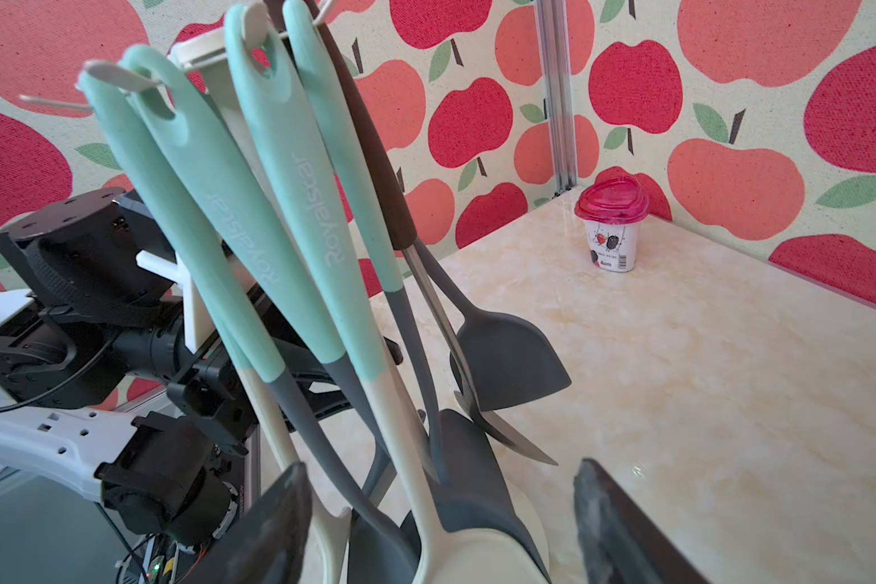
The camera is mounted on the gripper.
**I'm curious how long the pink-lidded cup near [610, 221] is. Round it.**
13 centimeters

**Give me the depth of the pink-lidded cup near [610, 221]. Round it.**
51 centimeters

